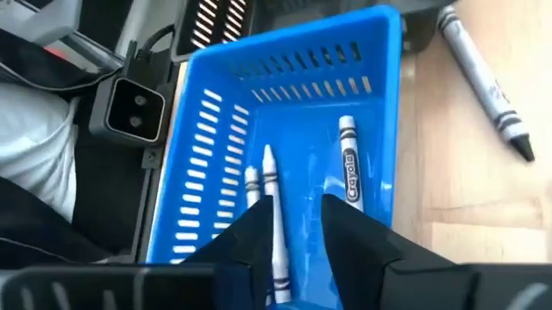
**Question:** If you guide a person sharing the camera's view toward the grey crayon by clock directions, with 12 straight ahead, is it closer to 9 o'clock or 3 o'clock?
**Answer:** 3 o'clock

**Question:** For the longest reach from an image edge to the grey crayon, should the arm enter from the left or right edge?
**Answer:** Left

